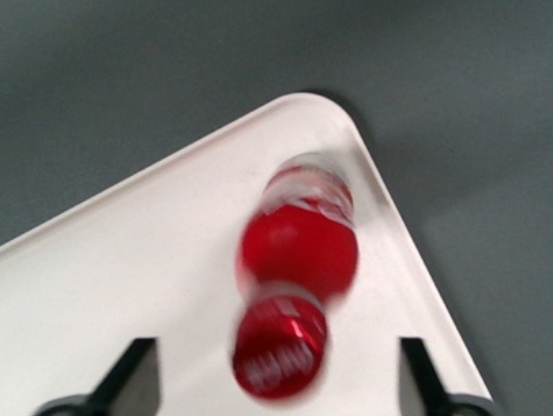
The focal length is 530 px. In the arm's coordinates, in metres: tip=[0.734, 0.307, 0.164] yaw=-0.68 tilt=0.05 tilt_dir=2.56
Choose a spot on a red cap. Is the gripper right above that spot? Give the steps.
Red cap: at (281, 334)
Going straight down, the gripper lands at: (271, 358)
Gap right in the image ≈ 0.004 m
Gap up in the image ≈ 0.010 m
Image right, in the arm's axes = (cos(yaw), sin(yaw)) = (cos(-0.68), sin(-0.68)) = (0.778, -0.629)
Image up, in the arm's axes = (-sin(yaw), cos(yaw)) = (0.629, 0.778)
Move = gap right * image right + gap up * image up = 0.004 * (0.778, -0.629) + 0.010 * (0.629, 0.778) = (0.009, 0.005) m
Target = tip + move = (0.734, 0.307) + (0.009, 0.005) = (0.743, 0.312) m
Distance to move = sqrt(0.009^2 + 0.005^2) = 0.010 m
Lined up (within 0.02 m)? 0.010 < 0.02, so yes
